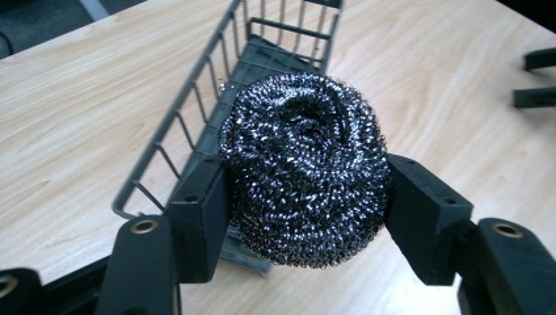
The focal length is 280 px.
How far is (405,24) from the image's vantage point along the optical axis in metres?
0.40

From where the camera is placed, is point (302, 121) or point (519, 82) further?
point (519, 82)

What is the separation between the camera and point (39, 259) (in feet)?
0.76

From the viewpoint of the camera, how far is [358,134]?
0.283ft

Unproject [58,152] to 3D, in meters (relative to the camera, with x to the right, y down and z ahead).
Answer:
(-0.212, -0.004, 0.274)

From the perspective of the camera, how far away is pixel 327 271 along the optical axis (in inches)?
9.52

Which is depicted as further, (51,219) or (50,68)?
(50,68)

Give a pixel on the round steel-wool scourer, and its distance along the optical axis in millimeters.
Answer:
[302,168], 79 millimeters

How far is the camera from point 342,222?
7.9 centimetres

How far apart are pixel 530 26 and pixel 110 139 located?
1.903 feet

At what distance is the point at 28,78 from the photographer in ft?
1.02

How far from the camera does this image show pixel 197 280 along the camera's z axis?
73 millimetres

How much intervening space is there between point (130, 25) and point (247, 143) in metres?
0.37

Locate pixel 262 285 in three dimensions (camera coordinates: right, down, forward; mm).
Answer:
(-11, 106, 233)

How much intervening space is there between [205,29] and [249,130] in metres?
0.33

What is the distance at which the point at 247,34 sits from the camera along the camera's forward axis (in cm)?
30.0

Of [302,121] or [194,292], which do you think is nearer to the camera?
[302,121]

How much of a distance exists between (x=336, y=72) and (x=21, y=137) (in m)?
0.34
